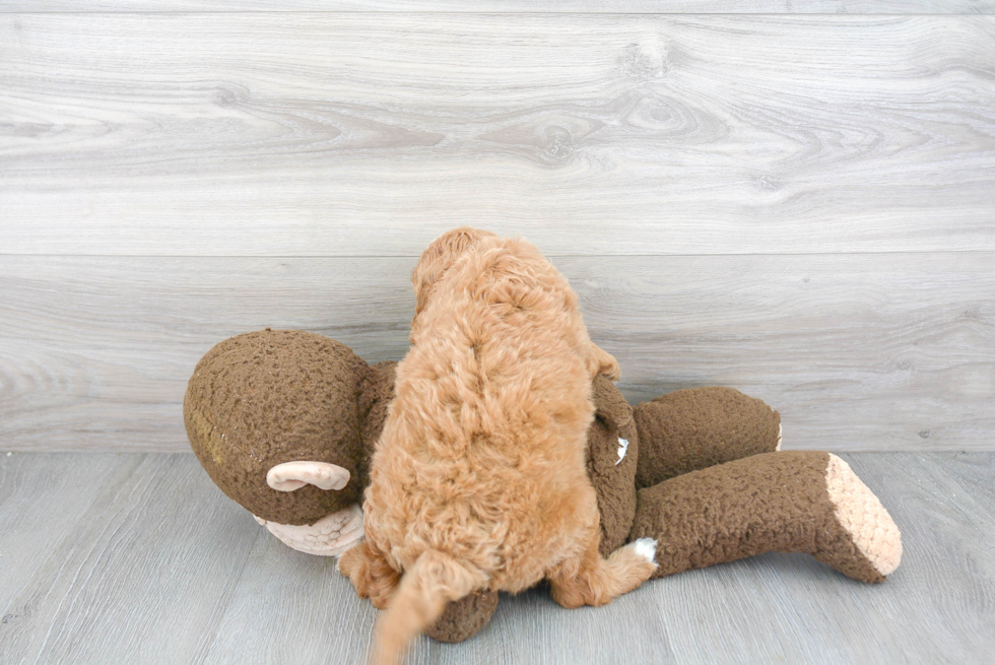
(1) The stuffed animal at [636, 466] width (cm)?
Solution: Somewhere near 21.2 cm.
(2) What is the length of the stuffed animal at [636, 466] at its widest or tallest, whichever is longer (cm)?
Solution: Around 55.0 cm, longest side.
